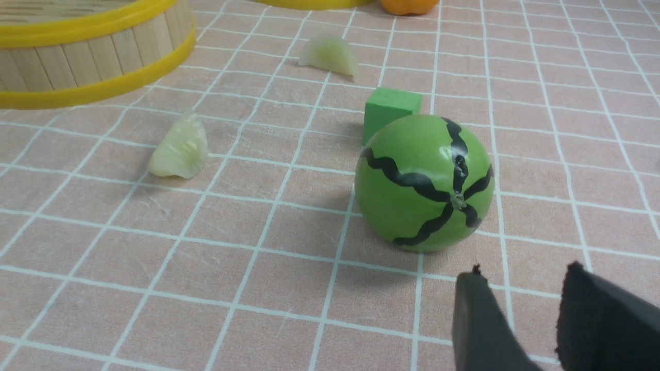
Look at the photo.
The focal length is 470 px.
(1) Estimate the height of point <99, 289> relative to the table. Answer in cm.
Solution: 0.0
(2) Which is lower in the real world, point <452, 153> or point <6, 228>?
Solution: point <6, 228>
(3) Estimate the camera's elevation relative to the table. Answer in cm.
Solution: 21.8
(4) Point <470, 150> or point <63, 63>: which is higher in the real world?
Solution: point <470, 150>
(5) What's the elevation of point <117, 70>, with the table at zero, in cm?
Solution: 2.2
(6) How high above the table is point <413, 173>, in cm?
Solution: 6.5
